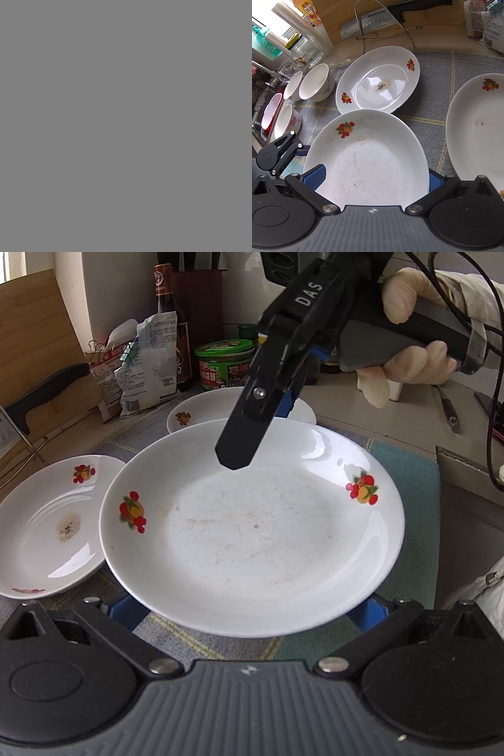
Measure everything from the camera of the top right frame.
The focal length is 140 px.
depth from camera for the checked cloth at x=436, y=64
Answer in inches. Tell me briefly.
The checked cloth at x=436, y=64 has a depth from the camera of 9.7 inches.
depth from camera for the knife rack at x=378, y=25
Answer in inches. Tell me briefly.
The knife rack at x=378, y=25 has a depth from the camera of 10.5 inches.
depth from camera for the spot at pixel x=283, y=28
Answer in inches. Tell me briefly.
The spot at pixel x=283, y=28 has a depth from the camera of 22.6 inches.
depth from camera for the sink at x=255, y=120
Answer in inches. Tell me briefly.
The sink at x=255, y=120 has a depth from the camera of 32.6 inches.
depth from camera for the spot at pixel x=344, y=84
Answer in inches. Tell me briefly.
The spot at pixel x=344, y=84 has a depth from the camera of 12.1 inches.
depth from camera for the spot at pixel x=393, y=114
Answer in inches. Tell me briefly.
The spot at pixel x=393, y=114 has a depth from the camera of 9.9 inches.
